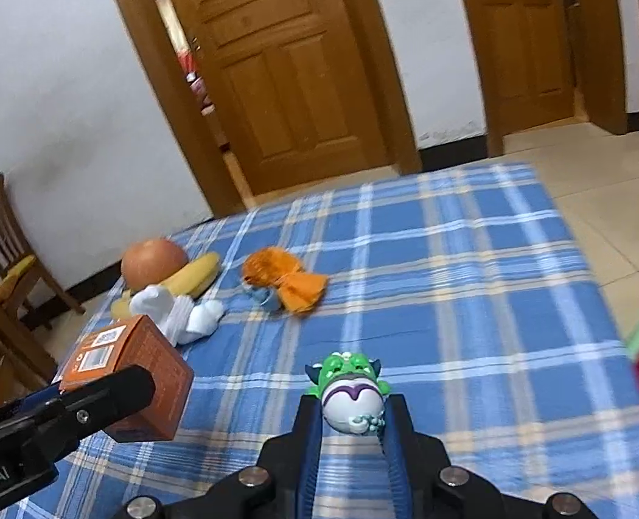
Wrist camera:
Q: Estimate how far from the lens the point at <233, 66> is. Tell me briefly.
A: Around 1.67 m.
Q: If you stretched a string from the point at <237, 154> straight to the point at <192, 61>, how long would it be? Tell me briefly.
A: Just about 0.59 m.
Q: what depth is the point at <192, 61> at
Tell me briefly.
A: About 1.68 m from the camera.
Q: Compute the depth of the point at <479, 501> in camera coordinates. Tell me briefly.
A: About 0.06 m.
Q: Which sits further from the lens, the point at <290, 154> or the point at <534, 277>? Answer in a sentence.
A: The point at <290, 154>, it's more distant.
